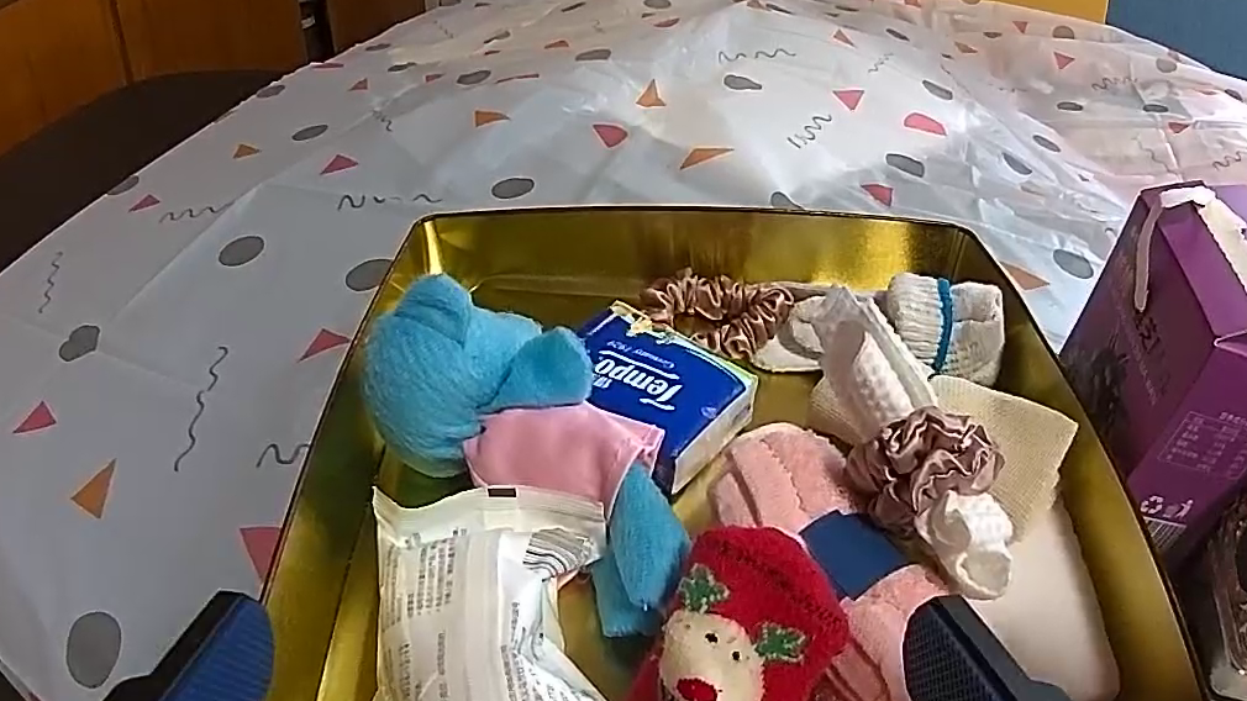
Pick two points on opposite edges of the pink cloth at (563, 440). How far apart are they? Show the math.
Actual size ≈ 2.9 cm
Edge pixels: (554, 490), (571, 404)
Apparent size = √((571 - 554)² + (490 - 404)²) = 88 px
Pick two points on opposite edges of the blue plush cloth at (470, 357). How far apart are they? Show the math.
Actual size ≈ 6.5 cm
Edge pixels: (371, 417), (532, 321)
Apparent size = √((532 - 371)² + (417 - 321)²) = 187 px
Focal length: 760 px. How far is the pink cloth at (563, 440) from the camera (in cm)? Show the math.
Depth = focal length × actual size / apparent size = 760 × 2.9 / 88 = 25.0 cm
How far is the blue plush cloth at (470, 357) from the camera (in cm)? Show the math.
Depth = focal length × actual size / apparent size = 760 × 6.5 / 187 = 26.4 cm
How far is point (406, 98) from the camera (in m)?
0.593
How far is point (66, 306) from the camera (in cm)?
40.4
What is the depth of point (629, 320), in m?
0.315
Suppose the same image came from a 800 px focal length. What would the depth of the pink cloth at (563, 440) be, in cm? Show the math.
Depth = focal length × actual size / apparent size = 800 × 2.9 / 88 = 26.4 cm
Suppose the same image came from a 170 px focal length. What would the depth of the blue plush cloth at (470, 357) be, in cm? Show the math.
Depth = focal length × actual size / apparent size = 170 × 6.5 / 187 = 5.9 cm
